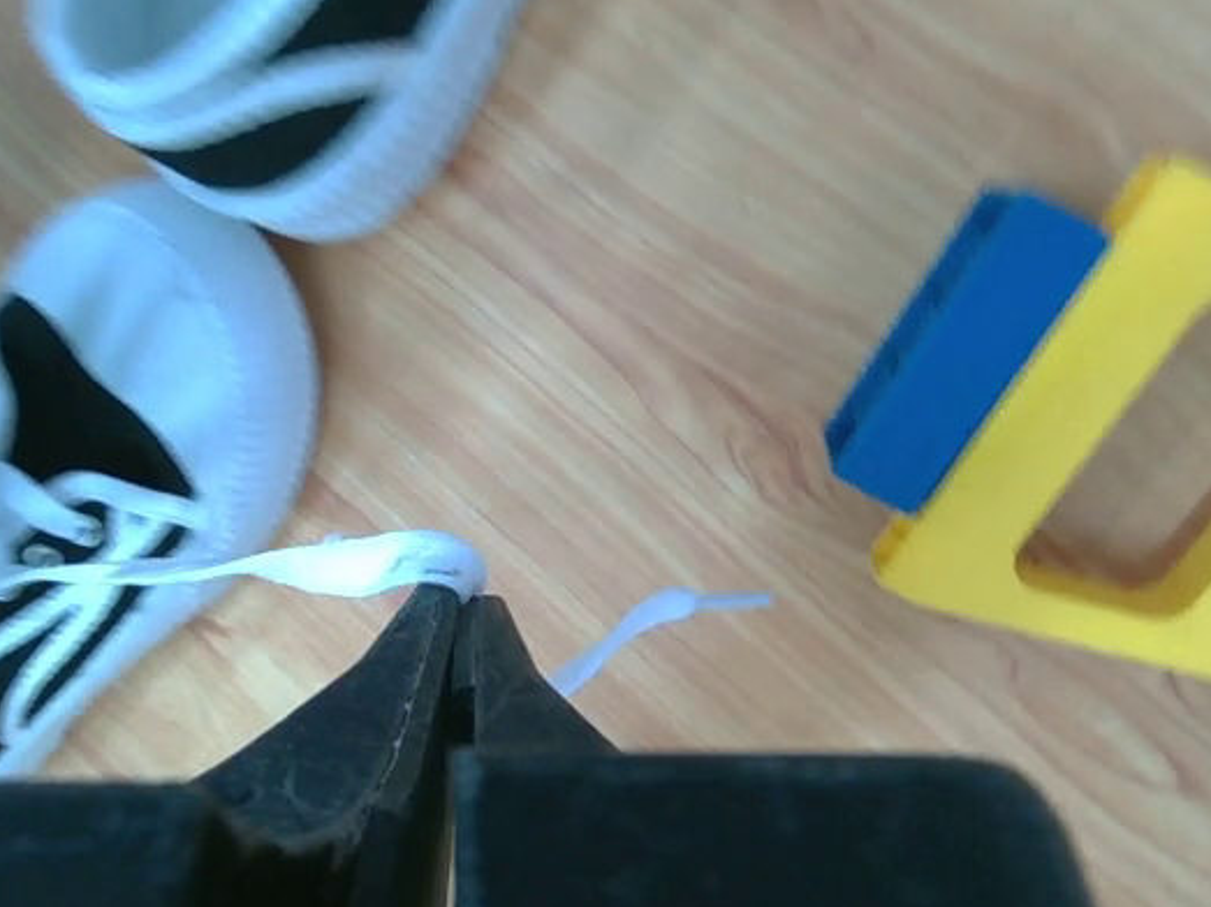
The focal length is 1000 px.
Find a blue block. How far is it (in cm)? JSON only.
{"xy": [1017, 260], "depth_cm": 18.5}
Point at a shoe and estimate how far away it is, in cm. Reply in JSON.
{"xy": [281, 59], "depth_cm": 18.3}
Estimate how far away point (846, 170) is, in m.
0.220
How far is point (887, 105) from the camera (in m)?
0.214
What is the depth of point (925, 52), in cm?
21.0
